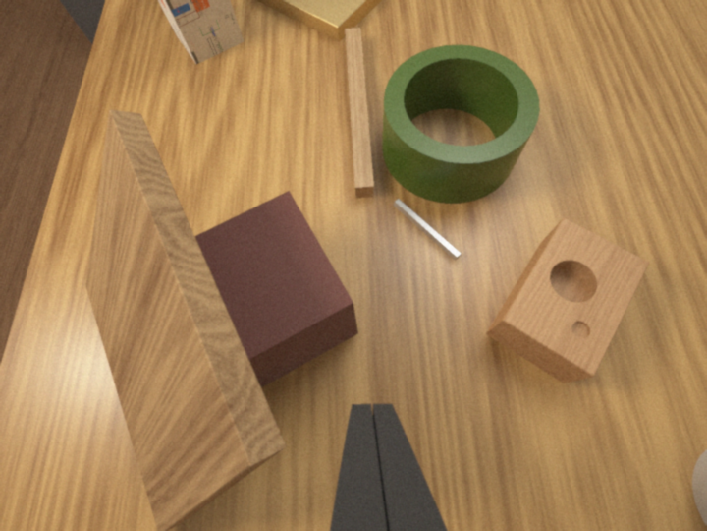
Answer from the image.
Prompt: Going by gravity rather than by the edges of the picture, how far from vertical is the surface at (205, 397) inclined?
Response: 38 degrees.

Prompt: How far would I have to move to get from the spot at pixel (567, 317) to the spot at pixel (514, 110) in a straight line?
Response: 0.14 m.

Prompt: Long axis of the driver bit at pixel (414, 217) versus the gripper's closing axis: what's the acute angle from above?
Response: 48 degrees.

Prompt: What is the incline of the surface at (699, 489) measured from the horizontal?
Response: 89 degrees.

